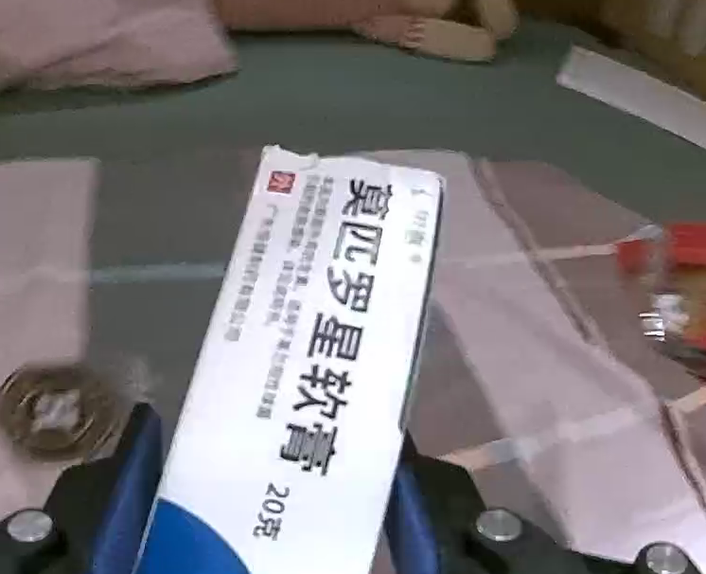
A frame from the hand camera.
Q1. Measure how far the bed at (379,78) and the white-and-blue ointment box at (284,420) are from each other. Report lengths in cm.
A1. ~84 cm

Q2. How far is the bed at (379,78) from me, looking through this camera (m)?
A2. ~0.86 m

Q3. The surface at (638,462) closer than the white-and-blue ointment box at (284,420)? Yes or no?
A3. No

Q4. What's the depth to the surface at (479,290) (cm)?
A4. ~50 cm

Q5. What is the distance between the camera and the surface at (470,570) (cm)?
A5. ~7 cm

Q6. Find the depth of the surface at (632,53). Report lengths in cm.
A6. ~145 cm

